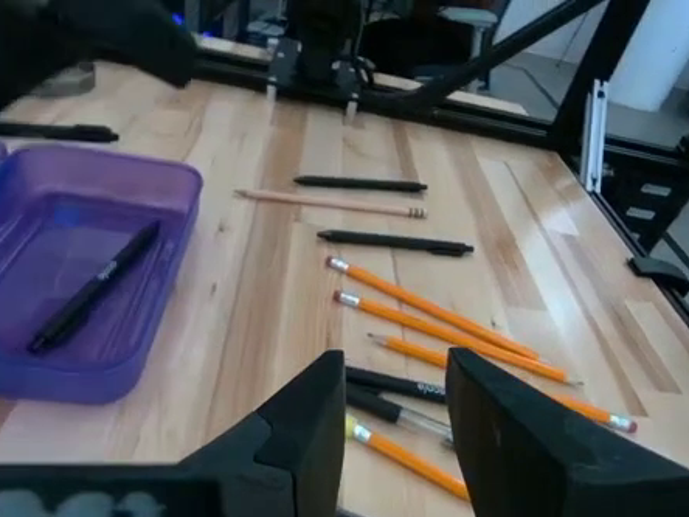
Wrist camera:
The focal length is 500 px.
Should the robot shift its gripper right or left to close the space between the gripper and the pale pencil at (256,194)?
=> left
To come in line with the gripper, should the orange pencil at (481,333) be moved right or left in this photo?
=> left
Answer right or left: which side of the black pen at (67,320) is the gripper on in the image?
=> right
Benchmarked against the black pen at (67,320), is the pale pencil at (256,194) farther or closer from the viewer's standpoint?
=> farther
